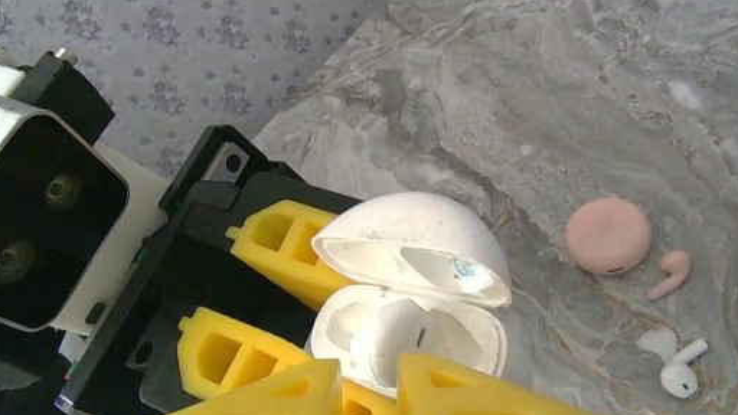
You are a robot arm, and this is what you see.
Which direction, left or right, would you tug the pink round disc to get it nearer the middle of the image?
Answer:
left
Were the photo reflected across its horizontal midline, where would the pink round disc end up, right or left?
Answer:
right
